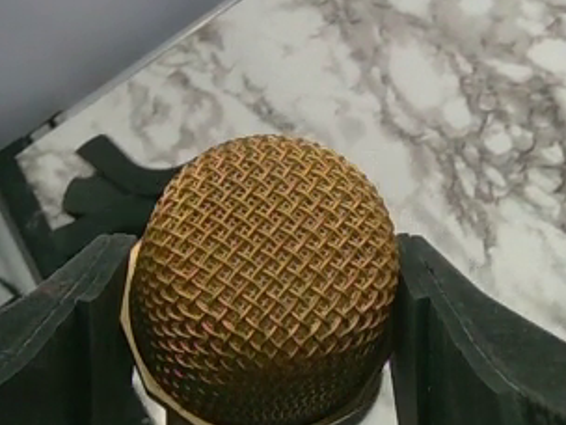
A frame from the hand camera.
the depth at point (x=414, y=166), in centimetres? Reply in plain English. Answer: From the viewpoint of this photo, point (x=414, y=166) is 61.7 cm away.
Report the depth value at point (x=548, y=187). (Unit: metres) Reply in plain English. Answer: Point (x=548, y=187) sits 0.582 m from the camera.
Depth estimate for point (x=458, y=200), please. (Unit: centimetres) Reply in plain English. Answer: Looking through the camera, point (x=458, y=200) is about 59.6 cm away.
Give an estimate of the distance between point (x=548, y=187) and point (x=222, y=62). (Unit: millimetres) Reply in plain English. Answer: The direct distance between point (x=548, y=187) and point (x=222, y=62) works out to 327 mm.
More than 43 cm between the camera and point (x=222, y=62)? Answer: yes
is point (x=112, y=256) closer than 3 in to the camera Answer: no
